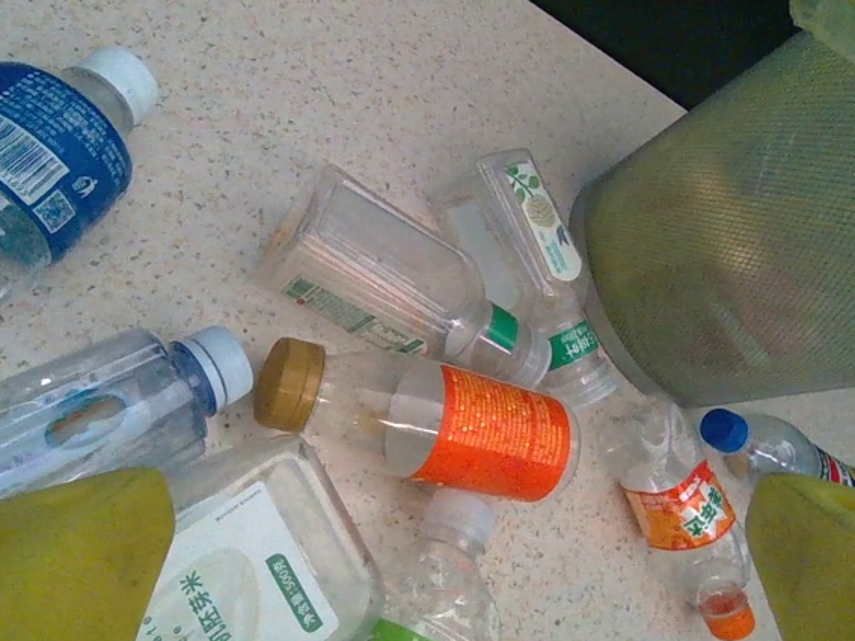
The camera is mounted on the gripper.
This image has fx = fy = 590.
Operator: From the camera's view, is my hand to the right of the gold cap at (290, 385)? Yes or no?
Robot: yes
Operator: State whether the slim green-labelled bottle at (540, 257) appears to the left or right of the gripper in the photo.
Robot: right
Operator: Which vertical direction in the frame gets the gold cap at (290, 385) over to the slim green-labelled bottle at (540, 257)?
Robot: up
